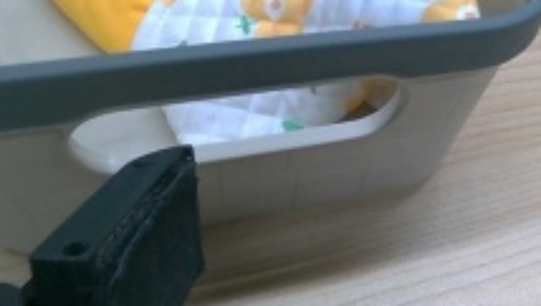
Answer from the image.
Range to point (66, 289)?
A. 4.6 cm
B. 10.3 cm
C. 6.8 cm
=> C
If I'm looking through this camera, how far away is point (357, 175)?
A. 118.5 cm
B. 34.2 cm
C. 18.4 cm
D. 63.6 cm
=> C
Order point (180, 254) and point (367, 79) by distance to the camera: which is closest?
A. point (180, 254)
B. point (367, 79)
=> A
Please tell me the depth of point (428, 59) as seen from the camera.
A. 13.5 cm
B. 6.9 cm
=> A
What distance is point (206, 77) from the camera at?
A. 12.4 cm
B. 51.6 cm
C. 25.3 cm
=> A
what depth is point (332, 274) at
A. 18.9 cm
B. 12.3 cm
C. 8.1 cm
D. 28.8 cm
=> A
